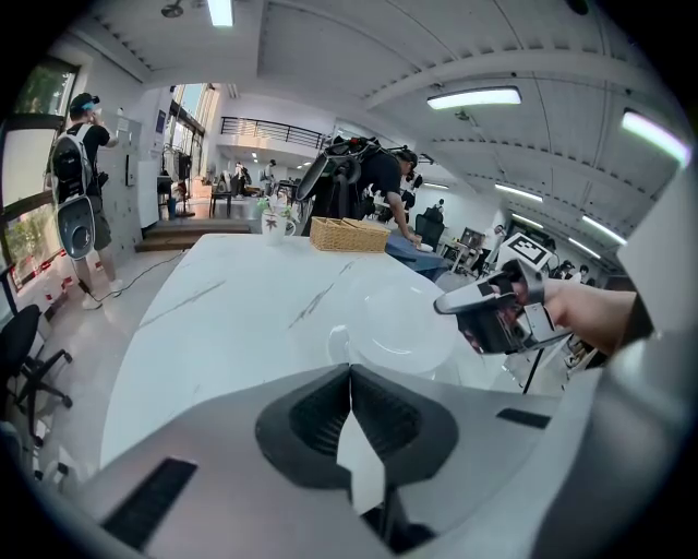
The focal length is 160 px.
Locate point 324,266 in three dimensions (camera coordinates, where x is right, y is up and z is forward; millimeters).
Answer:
(-64, 40, 439)

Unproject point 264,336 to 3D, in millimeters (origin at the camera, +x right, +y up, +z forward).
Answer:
(-114, -75, 203)

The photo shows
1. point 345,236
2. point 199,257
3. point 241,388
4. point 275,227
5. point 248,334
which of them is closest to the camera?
point 241,388

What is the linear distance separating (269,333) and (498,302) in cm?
29.9

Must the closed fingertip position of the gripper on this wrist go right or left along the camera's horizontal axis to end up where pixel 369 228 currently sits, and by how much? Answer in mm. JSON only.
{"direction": "right", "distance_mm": 72}

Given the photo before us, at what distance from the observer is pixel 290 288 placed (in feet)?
1.03

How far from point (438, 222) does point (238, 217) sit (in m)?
3.68

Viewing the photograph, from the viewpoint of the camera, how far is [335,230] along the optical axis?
21.32 inches

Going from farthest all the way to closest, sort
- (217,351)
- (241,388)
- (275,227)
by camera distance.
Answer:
(275,227) → (217,351) → (241,388)

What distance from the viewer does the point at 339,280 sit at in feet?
1.29

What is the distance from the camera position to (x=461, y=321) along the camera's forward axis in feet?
0.63

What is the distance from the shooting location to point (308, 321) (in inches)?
9.80

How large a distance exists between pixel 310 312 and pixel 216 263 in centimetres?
27.1

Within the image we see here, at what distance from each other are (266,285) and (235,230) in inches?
107.01

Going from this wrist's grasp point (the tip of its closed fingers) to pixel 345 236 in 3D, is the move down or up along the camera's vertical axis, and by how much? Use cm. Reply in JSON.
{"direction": "up", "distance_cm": 21.4}

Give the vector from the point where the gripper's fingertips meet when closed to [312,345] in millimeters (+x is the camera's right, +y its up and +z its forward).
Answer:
(-56, -34, 102)

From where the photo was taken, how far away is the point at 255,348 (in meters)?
0.18

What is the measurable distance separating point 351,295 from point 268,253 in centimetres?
26.9

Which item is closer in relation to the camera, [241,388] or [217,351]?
[241,388]

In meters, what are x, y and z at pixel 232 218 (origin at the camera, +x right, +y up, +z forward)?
(-2.252, 1.228, 2.710)

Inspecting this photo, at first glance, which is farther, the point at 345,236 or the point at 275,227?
the point at 345,236

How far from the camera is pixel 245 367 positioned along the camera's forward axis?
158mm

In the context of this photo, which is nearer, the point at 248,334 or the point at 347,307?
the point at 248,334

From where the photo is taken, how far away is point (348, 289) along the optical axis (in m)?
0.36

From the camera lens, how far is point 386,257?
650 mm

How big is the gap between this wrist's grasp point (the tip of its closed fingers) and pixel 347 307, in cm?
19.4

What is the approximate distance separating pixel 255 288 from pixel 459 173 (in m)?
5.69
